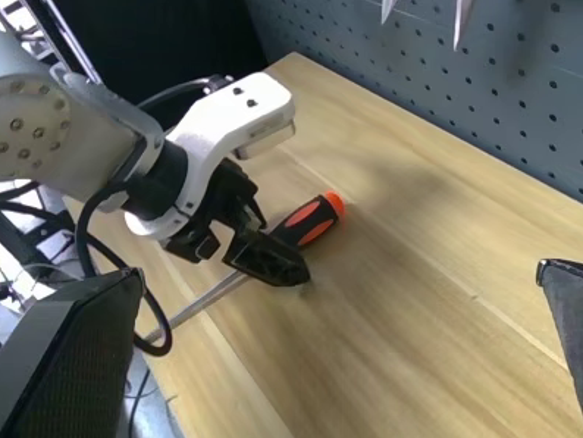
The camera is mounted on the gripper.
how far is the spot at pixel 563,34 from the spot at pixel 68,385 in real life
1) 51.0cm
2) 31.9cm
3) 12.4cm
4) 19.9cm
2
Please estimate how far the spot at pixel 84,37 lies from the spot at pixel 554,304.
1) 73.8cm
2) 44.7cm
1
How far is it from the spot at pixel 516,22 over to the spot at pixel 364,141?
1) 5.2cm
2) 9.6cm
3) 32.6cm
4) 17.7cm
4
